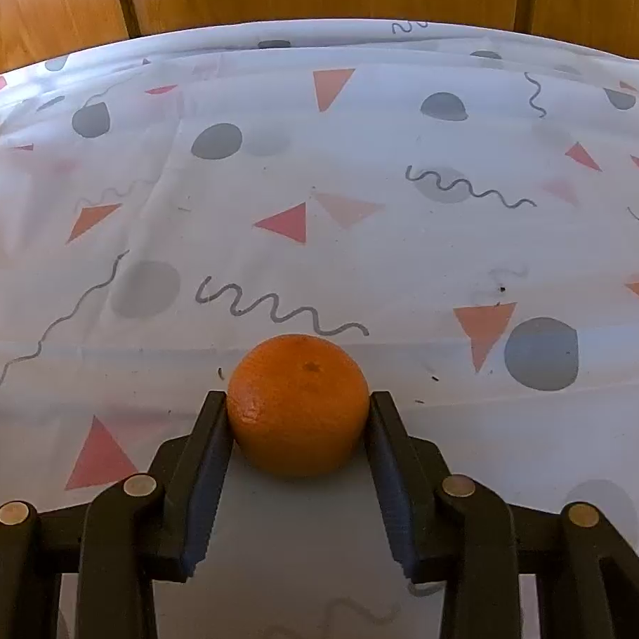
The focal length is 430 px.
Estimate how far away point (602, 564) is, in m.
0.05
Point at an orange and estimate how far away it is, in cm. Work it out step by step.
Pixel: (297, 392)
Endpoints: (298, 334), (298, 477)
Size in the image = 477 - 334 = 143 px
Physical size ≈ 3.7 cm
Distance from the camera = focal length · physical size / size in the image = 430 · 3.7 / 143 = 11.1 cm
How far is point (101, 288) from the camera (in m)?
0.17
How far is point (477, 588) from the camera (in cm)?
4.9
